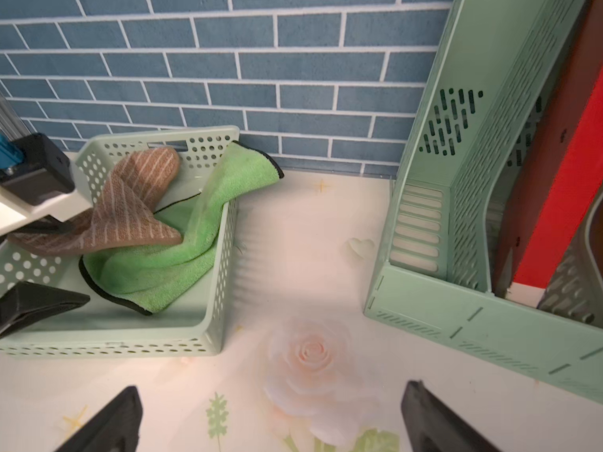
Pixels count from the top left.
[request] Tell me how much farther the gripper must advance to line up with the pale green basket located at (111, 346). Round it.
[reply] The fingertips would come level with the pale green basket located at (111, 346) after a forward move of 13 centimeters.
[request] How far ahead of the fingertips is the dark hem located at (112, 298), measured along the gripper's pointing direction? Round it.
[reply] In the gripper's forward direction, the gap from the tips to the dark hem located at (112, 298) measures 20 centimeters.
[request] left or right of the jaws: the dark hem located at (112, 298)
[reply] To reach the dark hem located at (112, 298), the hand has to go left.
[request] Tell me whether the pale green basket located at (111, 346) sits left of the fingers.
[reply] yes
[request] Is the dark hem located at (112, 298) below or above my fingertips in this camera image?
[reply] In the camera image, the dark hem located at (112, 298) is above the fingertips.
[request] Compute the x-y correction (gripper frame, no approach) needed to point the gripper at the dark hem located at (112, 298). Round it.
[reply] The in-plane displacement from the gripper axis to the dark hem located at (112, 298) amounts to 19 centimeters to the left and 12 centimeters down.
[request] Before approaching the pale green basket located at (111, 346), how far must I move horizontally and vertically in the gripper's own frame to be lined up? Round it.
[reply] The in-plane displacement from the gripper axis to the pale green basket located at (111, 346) amounts to 15 centimeters to the left and 11 centimeters down.
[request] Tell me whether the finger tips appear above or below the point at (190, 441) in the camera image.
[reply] In the camera image, the finger tips are above the point at (190, 441).
